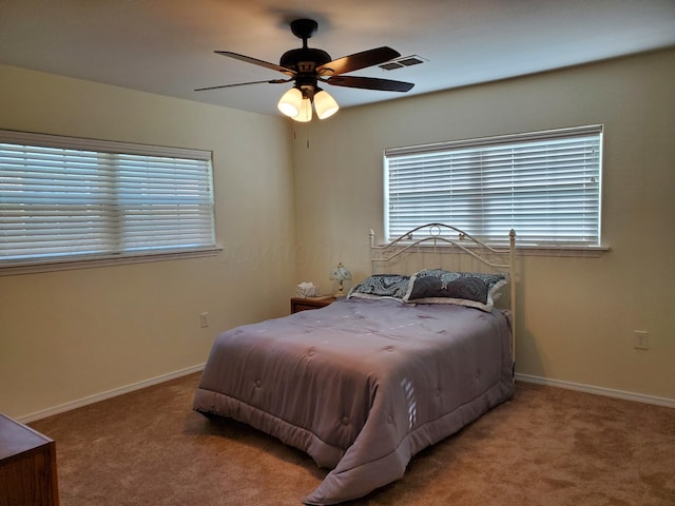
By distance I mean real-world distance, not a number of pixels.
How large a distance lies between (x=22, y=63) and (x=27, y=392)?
2.20 m

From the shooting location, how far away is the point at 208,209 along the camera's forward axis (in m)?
4.59

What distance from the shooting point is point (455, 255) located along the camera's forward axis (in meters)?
4.31

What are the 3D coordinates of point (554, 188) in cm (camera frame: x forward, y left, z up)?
(383, -166, 50)

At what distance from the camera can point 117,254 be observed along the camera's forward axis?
12.9 feet

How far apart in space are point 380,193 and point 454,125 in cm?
93

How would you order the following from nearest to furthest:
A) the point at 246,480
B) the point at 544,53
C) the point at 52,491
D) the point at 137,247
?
1. the point at 52,491
2. the point at 246,480
3. the point at 544,53
4. the point at 137,247

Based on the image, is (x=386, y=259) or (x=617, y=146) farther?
(x=386, y=259)

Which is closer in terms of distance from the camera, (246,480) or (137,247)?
(246,480)

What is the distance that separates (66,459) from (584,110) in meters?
4.08

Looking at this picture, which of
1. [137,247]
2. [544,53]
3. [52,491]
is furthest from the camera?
[137,247]

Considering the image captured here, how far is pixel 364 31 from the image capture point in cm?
280

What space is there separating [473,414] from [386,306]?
108cm

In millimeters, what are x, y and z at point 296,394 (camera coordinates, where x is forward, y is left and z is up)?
(2762, 223, -781)

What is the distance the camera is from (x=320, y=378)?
8.78 feet

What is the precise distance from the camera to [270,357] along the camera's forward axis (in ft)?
9.65

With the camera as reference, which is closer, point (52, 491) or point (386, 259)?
point (52, 491)

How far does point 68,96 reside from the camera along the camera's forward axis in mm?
3594

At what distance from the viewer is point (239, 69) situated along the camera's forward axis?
3438 millimetres

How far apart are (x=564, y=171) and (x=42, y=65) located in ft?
12.3

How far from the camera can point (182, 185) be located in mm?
4383

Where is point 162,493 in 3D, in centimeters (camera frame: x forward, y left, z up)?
(249, 87, -120)

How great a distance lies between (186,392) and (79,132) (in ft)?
6.93
